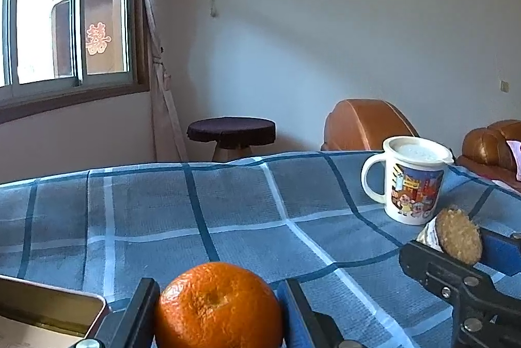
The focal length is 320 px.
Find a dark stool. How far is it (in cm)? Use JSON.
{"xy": [231, 132], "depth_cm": 202.9}
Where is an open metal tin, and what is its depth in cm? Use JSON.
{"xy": [6, 298], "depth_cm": 22.0}
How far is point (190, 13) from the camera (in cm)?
228.6
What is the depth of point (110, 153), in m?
1.941
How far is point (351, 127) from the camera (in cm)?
136.5
